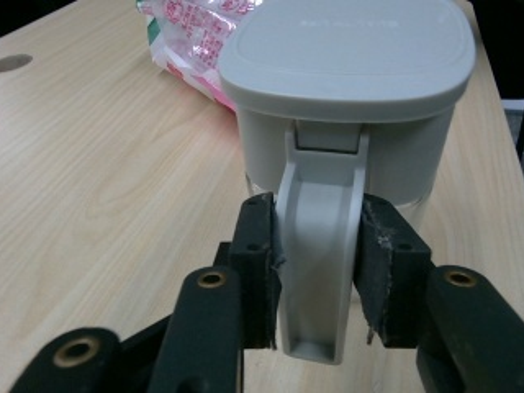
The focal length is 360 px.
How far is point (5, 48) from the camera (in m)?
0.444
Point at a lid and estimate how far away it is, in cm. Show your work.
Position in the image: (331, 61)
Opposite edges: (220, 61), (474, 61)
Span in the image = 474 − 220 = 254 px
Physical span ≈ 6.0 cm
Depth = focal length × physical span / span in the image = 360 × 6.0 / 254 = 8.5 cm
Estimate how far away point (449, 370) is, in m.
0.067
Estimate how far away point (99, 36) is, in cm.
45.3
